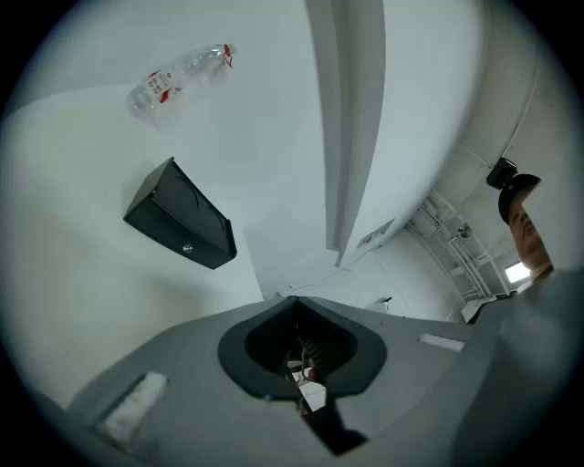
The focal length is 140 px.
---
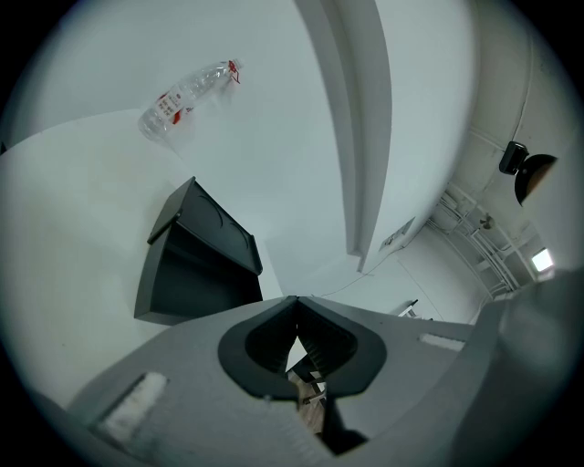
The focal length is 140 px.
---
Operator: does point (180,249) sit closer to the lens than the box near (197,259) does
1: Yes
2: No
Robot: 1: Yes
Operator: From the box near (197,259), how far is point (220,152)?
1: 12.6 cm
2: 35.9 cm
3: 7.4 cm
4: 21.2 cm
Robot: 2: 35.9 cm
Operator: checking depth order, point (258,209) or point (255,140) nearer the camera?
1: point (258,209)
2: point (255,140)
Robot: 2: point (255,140)
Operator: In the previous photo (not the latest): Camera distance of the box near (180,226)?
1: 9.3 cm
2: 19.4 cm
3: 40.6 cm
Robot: 2: 19.4 cm
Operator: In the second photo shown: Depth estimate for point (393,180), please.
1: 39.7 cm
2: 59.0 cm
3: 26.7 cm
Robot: 2: 59.0 cm
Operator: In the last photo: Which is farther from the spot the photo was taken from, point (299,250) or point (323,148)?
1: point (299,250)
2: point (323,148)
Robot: 1: point (299,250)
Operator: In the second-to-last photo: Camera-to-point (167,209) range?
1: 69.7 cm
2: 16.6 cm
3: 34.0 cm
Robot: 2: 16.6 cm
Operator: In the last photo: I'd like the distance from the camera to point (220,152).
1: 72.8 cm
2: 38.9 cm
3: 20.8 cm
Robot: 2: 38.9 cm
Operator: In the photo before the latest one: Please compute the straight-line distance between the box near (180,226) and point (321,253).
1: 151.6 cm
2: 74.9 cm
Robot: 1: 151.6 cm
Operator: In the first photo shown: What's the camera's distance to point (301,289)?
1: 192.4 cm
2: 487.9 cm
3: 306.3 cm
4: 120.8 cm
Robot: 1: 192.4 cm
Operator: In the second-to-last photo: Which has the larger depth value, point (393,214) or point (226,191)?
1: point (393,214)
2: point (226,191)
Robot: 1: point (393,214)
